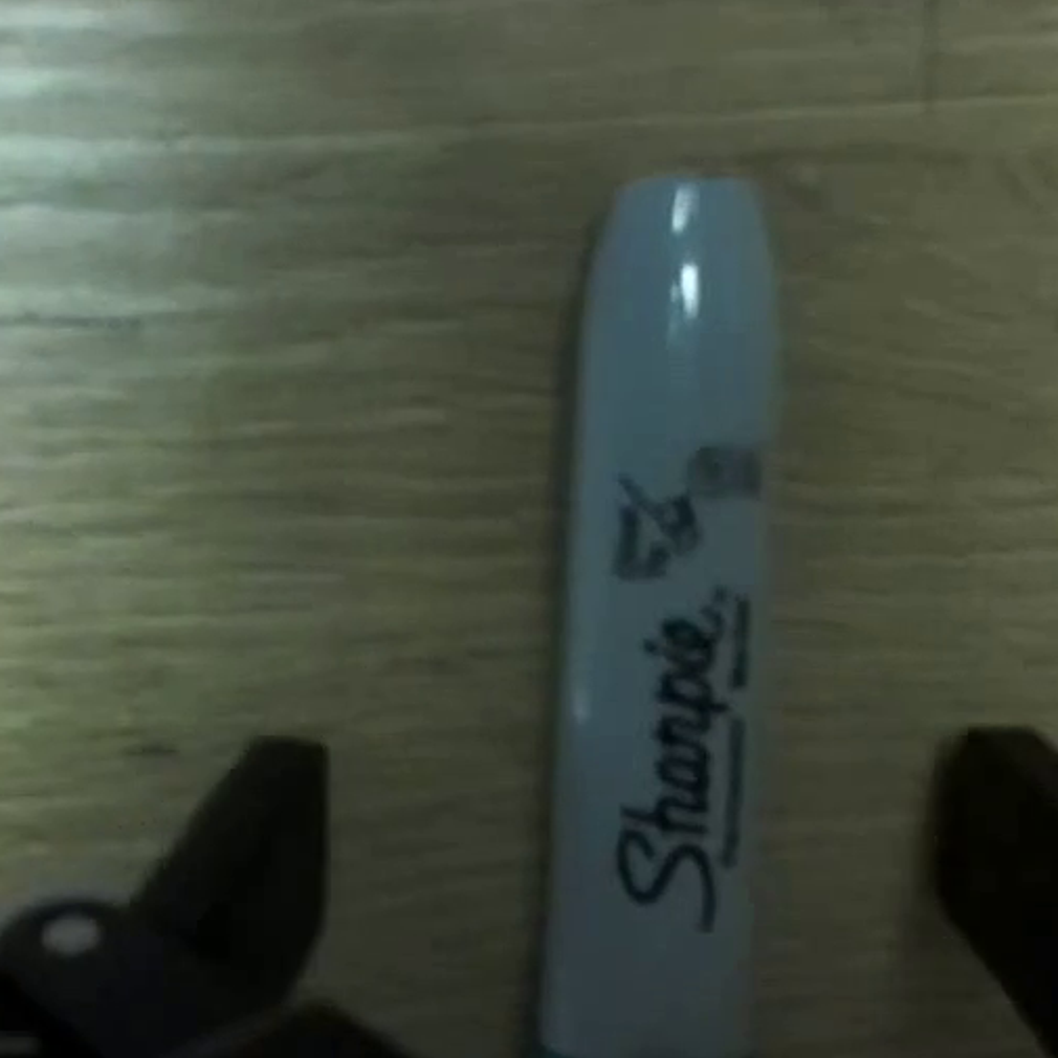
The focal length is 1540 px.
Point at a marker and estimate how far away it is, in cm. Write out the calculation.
Pixel: (667, 734)
Endpoints: (561, 657), (762, 663)
Apparent span = √((762 - 561)² + (663 - 657)²) = 201 px
Physical span ≈ 2.0 cm
Depth = focal length · physical span / apparent span = 1540 · 2.0 / 201 = 15.3 cm
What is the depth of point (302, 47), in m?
0.16
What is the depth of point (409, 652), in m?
0.16
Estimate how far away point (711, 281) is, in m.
0.15
